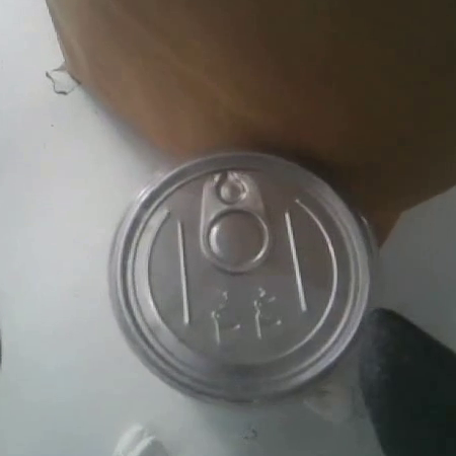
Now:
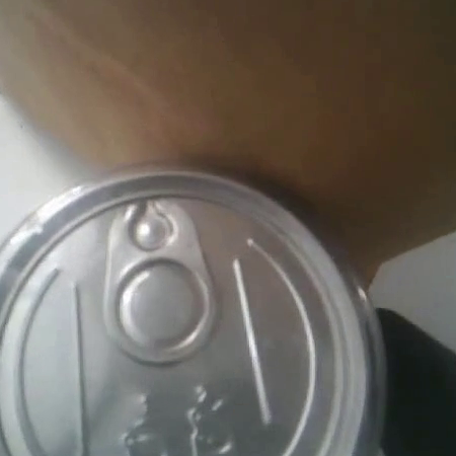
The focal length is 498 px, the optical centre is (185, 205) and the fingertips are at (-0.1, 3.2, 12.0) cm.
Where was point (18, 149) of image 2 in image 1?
[94, 130]
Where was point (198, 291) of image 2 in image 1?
[261, 230]
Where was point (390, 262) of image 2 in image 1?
[400, 223]
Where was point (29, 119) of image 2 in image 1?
[105, 107]
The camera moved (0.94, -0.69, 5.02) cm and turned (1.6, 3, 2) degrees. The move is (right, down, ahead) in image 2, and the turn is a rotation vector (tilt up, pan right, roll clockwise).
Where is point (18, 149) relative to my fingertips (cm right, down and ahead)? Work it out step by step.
Match in image 1: (94, 130)
Lens distortion: small
Corrected for the turn = (94, 130) rotated by (-1.6, -3, -2) degrees = (65, 147)
Shift in x = 65 − 18 = 47 px
Pixels from centre = 65 − 185 = -120 px
Depth = (focal length × move right − pixels from centre × move ahead) ÷ shift = (498 × 0.94 − (-120) × 5.02) ÷ 47 = (468.12 − (-602.4)) ÷ 47 = 1070.52 ÷ 47 = 22.8 cm
Right of the camera = (x − centre x) × depth ÷ focal length = (18 − 185) × 22.8 ÷ 498 = -7.6 cm
Down from the camera = (y − centre y) × depth ÷ focal length = (149 − 205) × 22.8 ÷ 498 = -2.6 cm
From the fingertips = (right, down, depth) − fingertips = (-7.6, -2.6, 22.8) − (-0.1, 3.2, 12.0) = (-7.5, -5.8, 10.8) cm
Between the fingers? no
